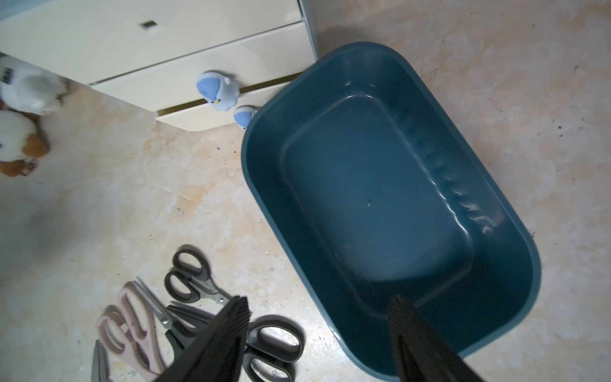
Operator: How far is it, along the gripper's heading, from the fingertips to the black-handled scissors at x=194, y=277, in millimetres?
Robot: around 127 mm
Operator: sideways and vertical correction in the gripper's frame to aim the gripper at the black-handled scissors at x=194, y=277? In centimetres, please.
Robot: 14.8 cm to the left / 12.5 cm down
